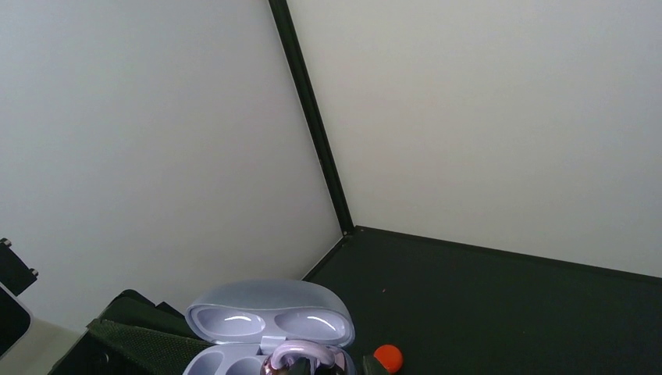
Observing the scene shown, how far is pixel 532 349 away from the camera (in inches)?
20.79

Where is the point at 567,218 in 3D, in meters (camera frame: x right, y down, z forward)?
(0.440, 0.054, 0.613)

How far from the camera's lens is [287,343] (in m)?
0.114

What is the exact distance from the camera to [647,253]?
0.563 meters

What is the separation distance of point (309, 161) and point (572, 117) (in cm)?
56.9

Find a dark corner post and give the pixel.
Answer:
(312,117)

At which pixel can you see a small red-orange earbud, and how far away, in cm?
(388, 358), 56.4 cm

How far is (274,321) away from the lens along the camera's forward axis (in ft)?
0.396

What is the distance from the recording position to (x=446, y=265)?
0.746 metres

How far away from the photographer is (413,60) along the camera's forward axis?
641mm

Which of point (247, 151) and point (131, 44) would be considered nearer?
point (131, 44)

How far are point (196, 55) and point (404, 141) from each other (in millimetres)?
459

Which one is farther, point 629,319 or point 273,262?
point 273,262

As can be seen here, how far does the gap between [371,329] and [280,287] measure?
584 mm

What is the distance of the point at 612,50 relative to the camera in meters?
0.462

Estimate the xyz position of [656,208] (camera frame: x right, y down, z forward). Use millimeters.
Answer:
(515, 30, 522)

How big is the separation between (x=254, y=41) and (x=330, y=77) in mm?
186

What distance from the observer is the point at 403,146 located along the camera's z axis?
2.470 ft

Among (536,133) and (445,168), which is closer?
(536,133)
